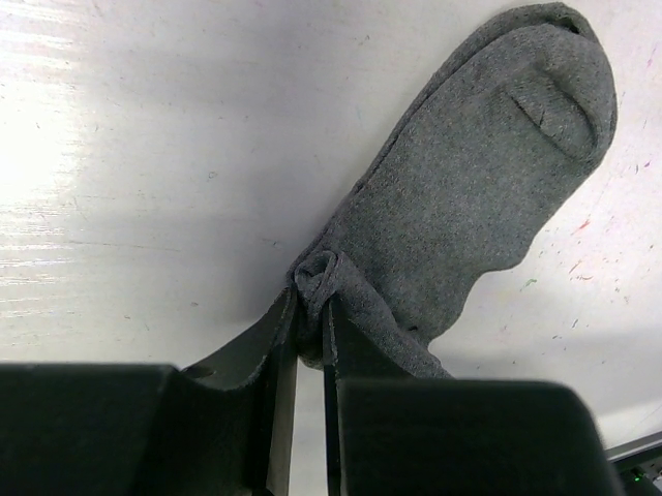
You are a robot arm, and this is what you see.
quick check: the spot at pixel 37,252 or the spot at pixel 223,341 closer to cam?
spot at pixel 37,252
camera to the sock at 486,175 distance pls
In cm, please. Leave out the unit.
16
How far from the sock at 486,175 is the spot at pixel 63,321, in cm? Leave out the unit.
16
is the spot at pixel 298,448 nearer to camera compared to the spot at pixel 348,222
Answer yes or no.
No
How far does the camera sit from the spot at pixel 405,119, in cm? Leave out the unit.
14
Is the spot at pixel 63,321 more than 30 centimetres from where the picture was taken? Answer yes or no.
No
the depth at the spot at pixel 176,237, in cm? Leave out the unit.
13
